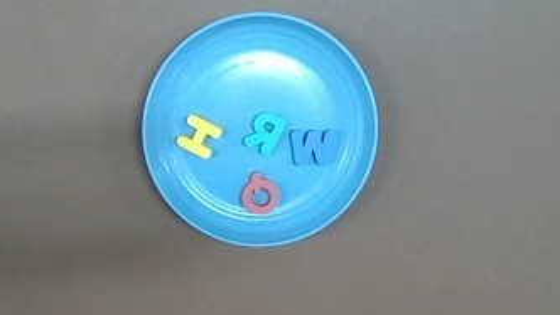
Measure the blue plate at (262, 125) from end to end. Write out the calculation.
Actual size ≈ 19.8 cm
Edge pixels: (142, 128), (376, 128)
Size in pixels = 376 − 142 = 234 px
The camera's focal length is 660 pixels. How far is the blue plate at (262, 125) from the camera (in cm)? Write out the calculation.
Distance from the camera = focal length × actual size ÷ size in pixels = 660 × 19.8 ÷ 234 = 55.8 cm
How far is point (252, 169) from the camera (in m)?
0.572
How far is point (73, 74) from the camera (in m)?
0.553
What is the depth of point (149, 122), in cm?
54.6
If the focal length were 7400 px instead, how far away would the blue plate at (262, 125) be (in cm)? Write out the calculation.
Distance from the camera = focal length × actual size ÷ size in pixels = 7400 × 19.8 ÷ 234 = 626.2 cm
